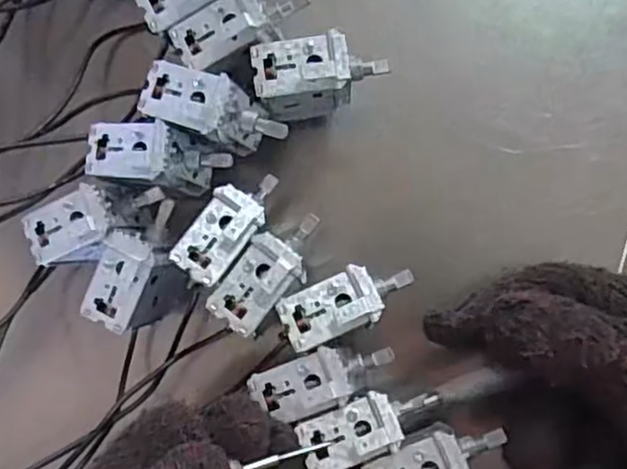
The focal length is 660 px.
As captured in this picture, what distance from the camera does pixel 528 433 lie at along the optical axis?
25.8 cm

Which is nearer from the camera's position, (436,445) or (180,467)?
(180,467)

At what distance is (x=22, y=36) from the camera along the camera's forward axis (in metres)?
0.422

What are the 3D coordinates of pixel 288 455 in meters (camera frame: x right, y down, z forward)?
(-0.009, 0.083, 0.249)

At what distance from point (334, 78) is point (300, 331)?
0.326 ft

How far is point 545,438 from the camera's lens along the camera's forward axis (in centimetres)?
25.5

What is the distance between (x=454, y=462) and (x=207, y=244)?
12.6cm

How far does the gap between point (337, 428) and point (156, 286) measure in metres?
0.094

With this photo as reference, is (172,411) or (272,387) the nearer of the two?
(172,411)

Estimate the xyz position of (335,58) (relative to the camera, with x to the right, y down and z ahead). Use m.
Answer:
(0.009, -0.069, 0.260)

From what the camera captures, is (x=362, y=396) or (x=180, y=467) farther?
(x=362, y=396)

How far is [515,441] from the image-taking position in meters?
0.262

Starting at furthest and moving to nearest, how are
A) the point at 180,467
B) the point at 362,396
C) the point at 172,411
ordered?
the point at 362,396 > the point at 172,411 > the point at 180,467

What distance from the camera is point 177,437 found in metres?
0.229

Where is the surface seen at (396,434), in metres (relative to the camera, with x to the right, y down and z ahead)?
(0.031, 0.076, 0.253)

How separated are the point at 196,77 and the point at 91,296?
0.320ft

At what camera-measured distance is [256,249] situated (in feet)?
0.857

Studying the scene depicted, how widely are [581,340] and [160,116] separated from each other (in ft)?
0.587

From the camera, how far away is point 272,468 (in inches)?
9.73

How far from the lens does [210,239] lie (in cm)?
26.3

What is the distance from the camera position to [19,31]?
0.420 m

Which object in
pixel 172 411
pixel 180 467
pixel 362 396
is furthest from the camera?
pixel 362 396

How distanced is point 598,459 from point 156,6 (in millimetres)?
246
